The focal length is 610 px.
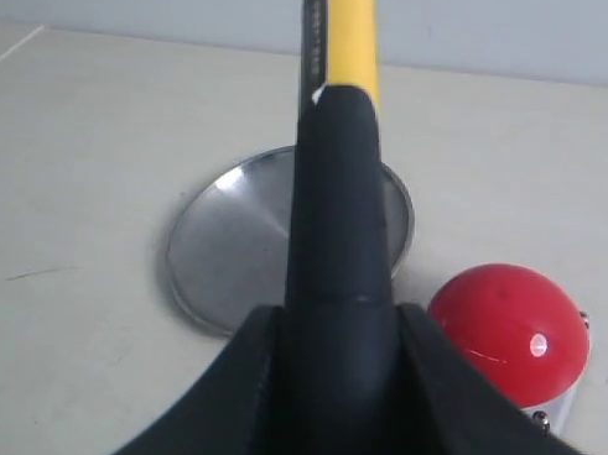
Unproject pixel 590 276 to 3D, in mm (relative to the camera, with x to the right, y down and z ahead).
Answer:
(198, 34, 421)

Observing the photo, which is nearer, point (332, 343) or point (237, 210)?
point (332, 343)

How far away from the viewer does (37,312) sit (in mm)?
527

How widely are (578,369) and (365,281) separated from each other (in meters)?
0.287

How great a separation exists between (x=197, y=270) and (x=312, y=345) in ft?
1.379

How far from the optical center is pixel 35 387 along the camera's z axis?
1.558 feet

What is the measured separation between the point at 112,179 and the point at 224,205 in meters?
0.149

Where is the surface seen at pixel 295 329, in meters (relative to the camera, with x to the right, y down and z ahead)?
(-0.001, 0.015, 0.094)

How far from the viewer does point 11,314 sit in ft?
1.745

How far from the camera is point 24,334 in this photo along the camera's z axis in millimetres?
513

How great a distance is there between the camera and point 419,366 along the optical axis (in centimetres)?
9.2

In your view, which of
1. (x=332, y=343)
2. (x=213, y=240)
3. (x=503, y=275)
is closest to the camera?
(x=332, y=343)

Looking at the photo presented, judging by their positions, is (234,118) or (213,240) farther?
(234,118)

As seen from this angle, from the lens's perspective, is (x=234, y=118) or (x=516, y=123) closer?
(x=516, y=123)

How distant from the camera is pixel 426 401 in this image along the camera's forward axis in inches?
3.36

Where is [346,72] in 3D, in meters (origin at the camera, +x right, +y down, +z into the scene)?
(0.008, -0.028, 0.109)

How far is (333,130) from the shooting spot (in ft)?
0.340

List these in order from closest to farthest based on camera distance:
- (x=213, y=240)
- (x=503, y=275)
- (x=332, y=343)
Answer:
(x=332, y=343), (x=503, y=275), (x=213, y=240)

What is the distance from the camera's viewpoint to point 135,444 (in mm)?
75

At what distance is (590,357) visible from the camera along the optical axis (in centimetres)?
38.3

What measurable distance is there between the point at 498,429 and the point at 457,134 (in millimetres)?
503

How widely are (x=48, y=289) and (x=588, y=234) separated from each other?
439 millimetres

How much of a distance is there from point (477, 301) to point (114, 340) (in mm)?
283
